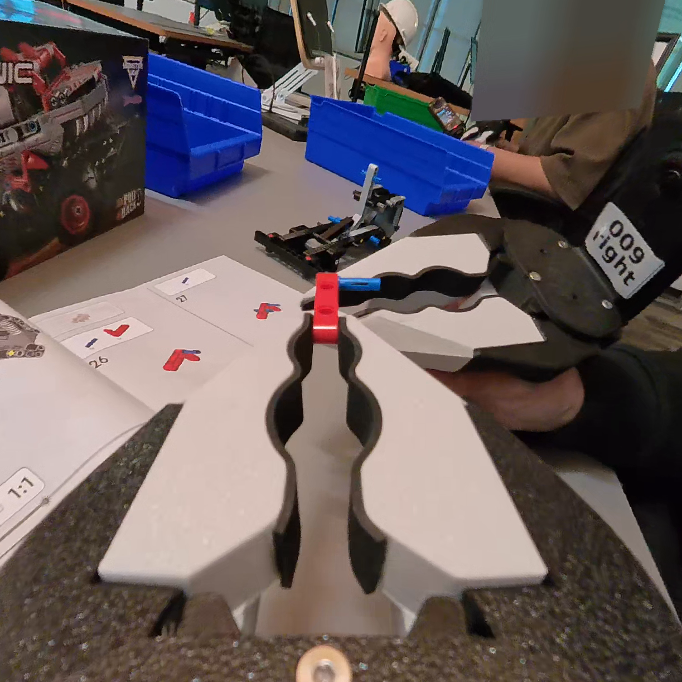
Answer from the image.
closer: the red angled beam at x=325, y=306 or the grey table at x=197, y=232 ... The red angled beam
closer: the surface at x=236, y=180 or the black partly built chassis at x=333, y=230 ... The black partly built chassis at x=333, y=230
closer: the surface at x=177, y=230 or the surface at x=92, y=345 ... The surface at x=92, y=345
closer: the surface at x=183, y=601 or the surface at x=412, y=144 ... The surface at x=183, y=601
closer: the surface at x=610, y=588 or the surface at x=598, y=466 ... The surface at x=610, y=588
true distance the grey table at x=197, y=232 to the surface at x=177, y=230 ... 2 cm
